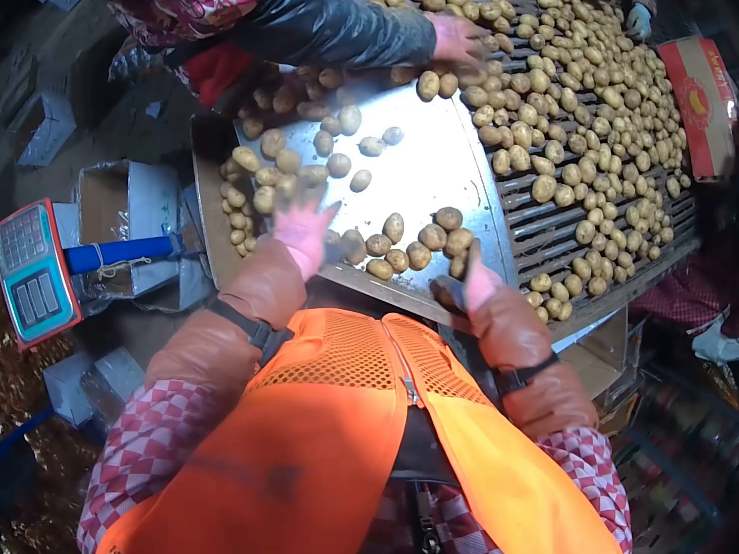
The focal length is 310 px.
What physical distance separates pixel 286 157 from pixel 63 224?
87.3cm

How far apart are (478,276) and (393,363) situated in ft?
0.806

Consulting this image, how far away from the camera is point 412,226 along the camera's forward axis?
54.7 centimetres

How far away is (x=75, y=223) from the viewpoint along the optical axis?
0.602 metres

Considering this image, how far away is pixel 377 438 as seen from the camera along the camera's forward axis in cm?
18.2

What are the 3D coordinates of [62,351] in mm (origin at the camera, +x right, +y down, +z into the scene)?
(-1801, 476, 1070)

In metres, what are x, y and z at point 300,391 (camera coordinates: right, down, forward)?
(-0.054, 0.094, 0.232)

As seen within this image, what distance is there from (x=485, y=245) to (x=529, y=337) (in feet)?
0.749

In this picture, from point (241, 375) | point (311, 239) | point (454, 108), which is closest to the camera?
point (241, 375)

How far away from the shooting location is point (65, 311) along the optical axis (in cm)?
31.9

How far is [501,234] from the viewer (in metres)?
0.548

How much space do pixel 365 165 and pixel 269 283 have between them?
11.00 inches

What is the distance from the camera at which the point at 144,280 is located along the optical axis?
28.51 inches

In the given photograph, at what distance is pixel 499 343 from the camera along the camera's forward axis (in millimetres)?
390

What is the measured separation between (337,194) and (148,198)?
64.2 centimetres

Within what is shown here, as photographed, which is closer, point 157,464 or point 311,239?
point 157,464

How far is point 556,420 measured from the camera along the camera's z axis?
297 mm

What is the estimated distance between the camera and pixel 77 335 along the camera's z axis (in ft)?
3.940

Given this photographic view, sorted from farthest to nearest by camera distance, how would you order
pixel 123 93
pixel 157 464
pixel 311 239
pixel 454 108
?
pixel 123 93
pixel 454 108
pixel 311 239
pixel 157 464

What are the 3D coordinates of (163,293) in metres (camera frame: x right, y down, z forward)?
(-0.772, 0.066, 0.959)

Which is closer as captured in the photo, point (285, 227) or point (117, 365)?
point (285, 227)

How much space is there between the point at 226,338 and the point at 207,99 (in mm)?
454
